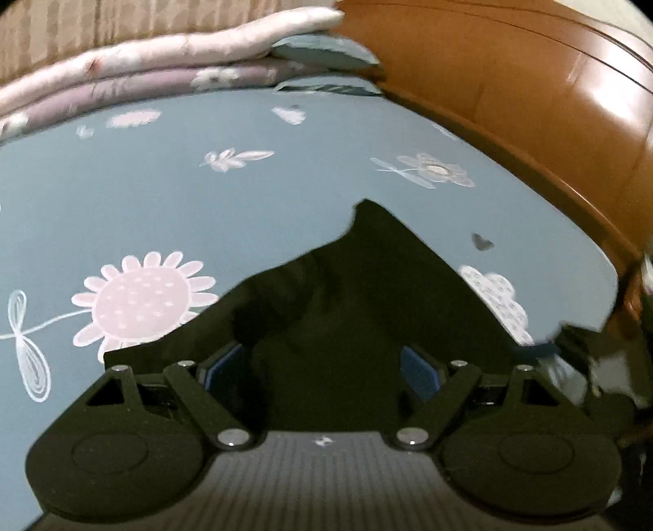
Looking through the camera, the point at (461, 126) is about 0.809 m away.
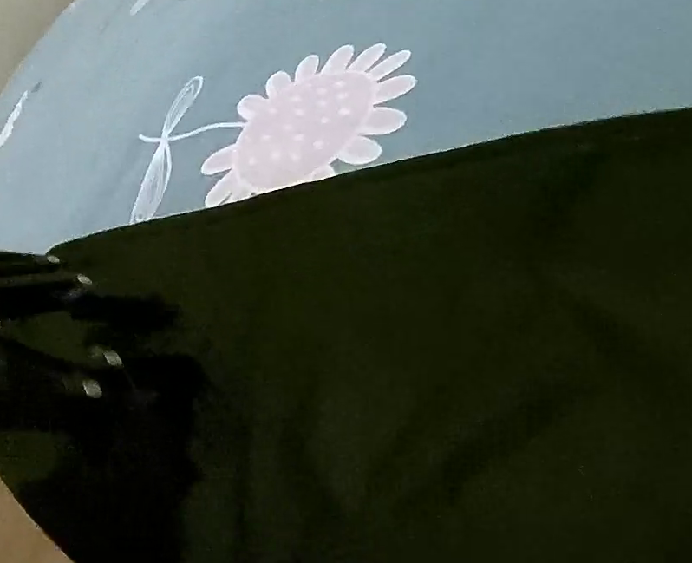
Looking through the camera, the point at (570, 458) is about 0.170 m away.
